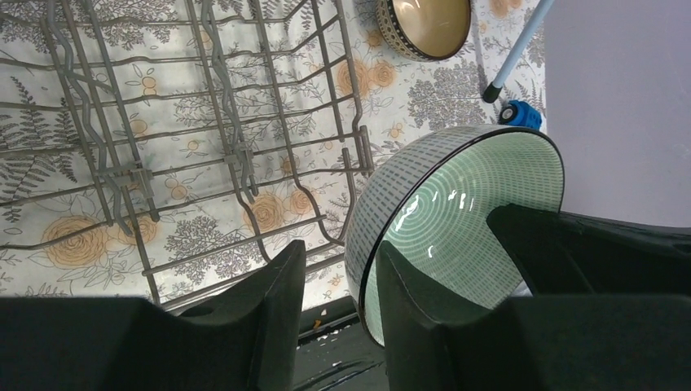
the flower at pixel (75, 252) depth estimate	10.3 inches
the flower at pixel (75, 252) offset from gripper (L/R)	Left by 8.0 inches
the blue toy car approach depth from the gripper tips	12.7 inches
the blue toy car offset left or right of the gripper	Right by 9.5 inches
